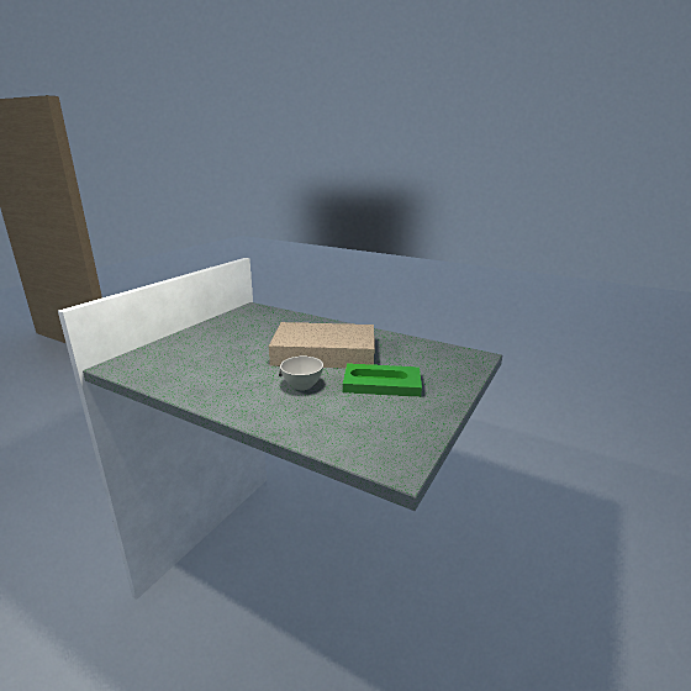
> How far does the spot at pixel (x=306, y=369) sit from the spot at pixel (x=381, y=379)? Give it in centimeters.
17.4
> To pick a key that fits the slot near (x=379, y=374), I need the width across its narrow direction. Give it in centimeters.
4.4
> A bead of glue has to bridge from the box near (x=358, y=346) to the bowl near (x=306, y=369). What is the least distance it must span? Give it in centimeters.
4.7
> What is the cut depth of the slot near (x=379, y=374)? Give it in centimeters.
1.9
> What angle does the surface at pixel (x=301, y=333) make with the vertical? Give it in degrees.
90
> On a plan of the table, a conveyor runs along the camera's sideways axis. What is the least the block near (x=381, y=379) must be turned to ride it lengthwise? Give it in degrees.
6
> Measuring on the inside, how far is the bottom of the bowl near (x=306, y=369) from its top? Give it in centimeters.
4.8
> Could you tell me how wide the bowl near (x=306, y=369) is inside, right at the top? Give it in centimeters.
8.9
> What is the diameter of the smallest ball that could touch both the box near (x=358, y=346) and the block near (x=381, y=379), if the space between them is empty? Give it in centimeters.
1.9
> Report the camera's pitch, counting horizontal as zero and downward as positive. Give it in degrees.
24
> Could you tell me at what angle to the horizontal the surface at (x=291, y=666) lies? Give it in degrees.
0
